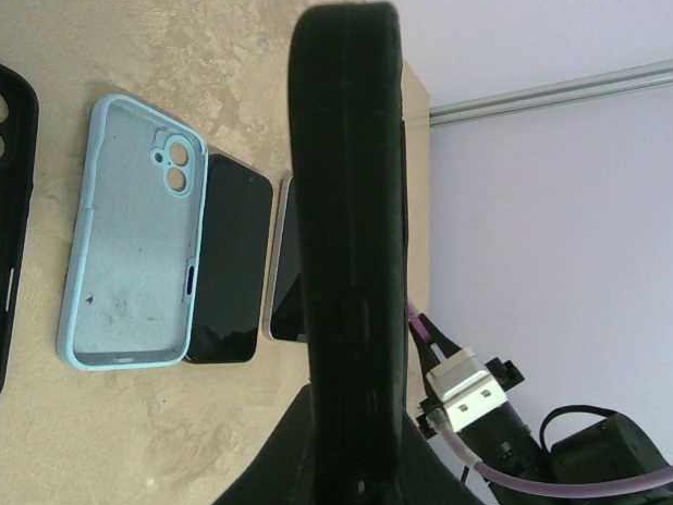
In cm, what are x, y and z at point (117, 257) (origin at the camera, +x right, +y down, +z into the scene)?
(-12.3, 0.3, 23.8)

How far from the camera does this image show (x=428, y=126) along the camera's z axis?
2.606 feet

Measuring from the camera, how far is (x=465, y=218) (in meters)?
0.807

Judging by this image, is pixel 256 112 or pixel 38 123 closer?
pixel 38 123

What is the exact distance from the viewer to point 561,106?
751 mm

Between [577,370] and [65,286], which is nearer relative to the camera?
[65,286]

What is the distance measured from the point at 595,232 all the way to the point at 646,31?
0.299 meters

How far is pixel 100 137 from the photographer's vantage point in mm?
225

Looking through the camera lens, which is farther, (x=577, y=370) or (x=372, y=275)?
(x=577, y=370)

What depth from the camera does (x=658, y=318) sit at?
644 millimetres

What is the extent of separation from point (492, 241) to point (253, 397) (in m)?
0.582

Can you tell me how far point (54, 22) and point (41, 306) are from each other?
14.4cm

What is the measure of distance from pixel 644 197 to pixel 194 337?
723 mm

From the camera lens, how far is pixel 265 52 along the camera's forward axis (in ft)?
1.213

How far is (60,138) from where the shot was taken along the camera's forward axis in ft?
0.713

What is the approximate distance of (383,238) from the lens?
0.046 metres

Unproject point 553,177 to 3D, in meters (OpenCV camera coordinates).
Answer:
(0.383, -0.131, 0.743)

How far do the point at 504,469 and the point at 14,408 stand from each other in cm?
32.2

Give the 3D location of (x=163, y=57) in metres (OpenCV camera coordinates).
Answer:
(-0.112, -0.127, 0.276)

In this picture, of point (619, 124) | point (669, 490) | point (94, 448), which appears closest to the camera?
point (94, 448)

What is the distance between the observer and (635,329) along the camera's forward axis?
65.6 cm

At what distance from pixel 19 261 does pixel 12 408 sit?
68 millimetres

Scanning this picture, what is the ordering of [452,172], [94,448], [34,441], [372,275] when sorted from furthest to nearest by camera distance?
[452,172] > [94,448] > [34,441] > [372,275]
